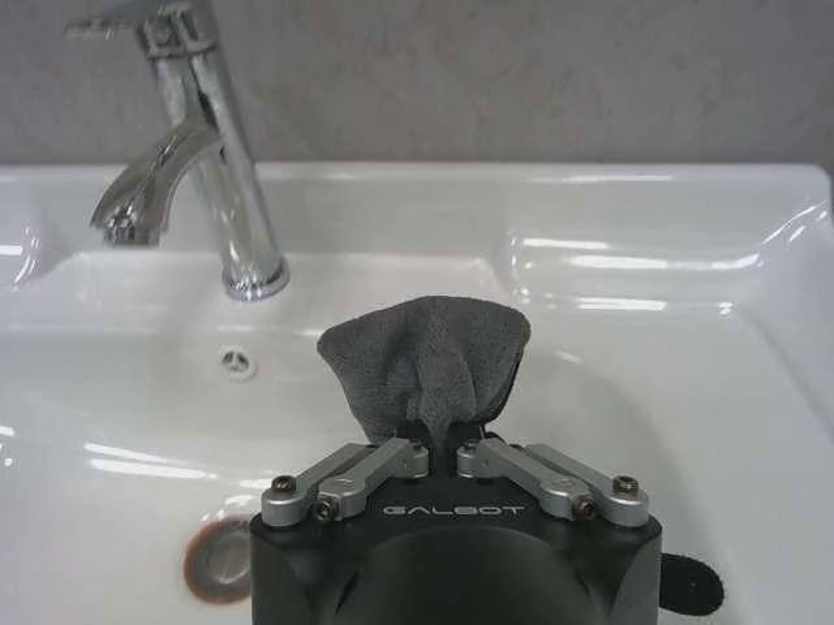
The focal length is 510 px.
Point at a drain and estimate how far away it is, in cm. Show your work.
Position in the image: (236, 361)
Endpoints: (225, 348), (249, 377)
Apparent span = sqrt((249 - 225)^2 + (377 - 348)^2) = 38 px
Actual span ≈ 2.6 cm
Depth = focal length * actual span / apparent span = 510 * 2.6 / 38 = 34.9 cm
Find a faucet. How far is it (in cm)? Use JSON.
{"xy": [206, 146], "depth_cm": 27.9}
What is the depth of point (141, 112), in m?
0.386
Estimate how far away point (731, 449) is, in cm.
27.7
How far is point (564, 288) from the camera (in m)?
0.367
